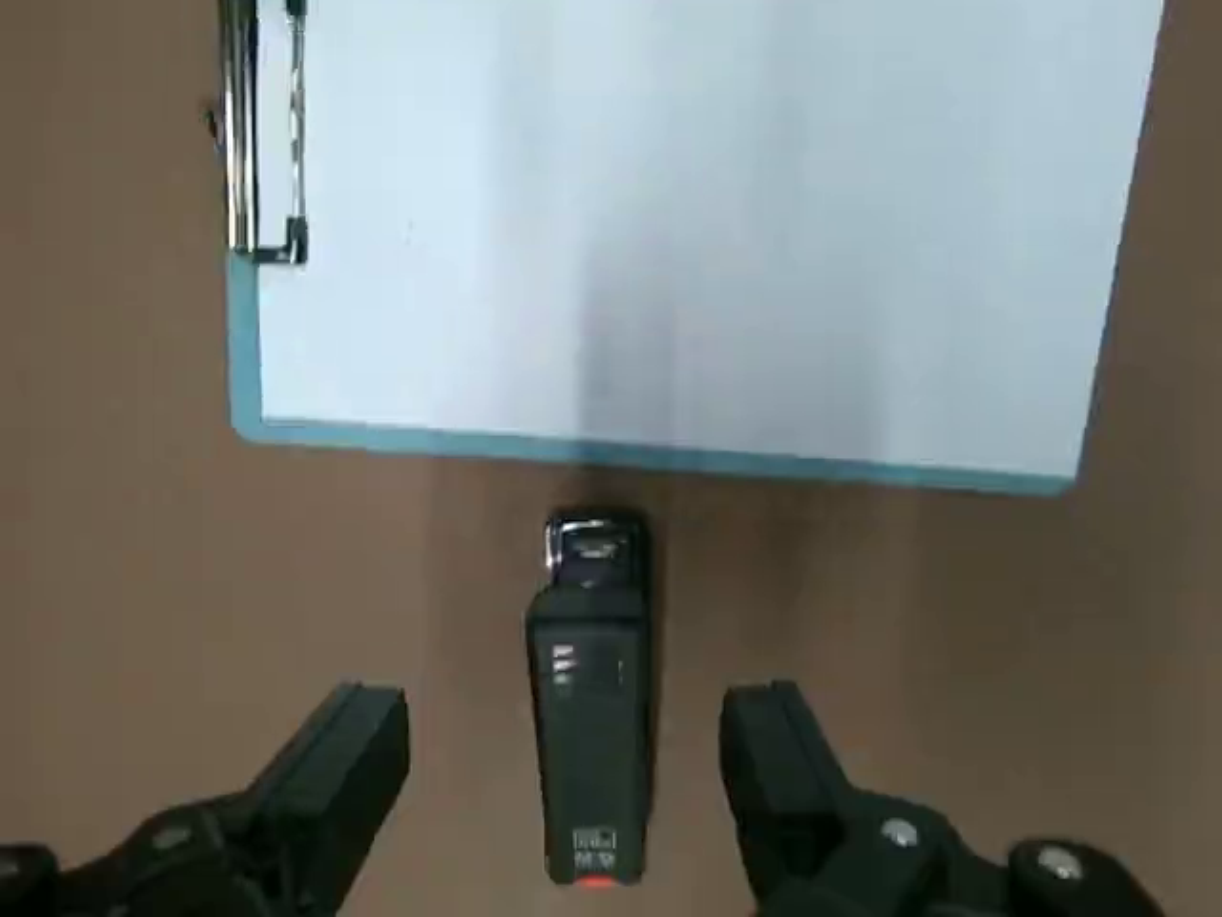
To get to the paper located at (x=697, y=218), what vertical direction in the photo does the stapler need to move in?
Up.
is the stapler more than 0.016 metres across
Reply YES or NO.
YES.
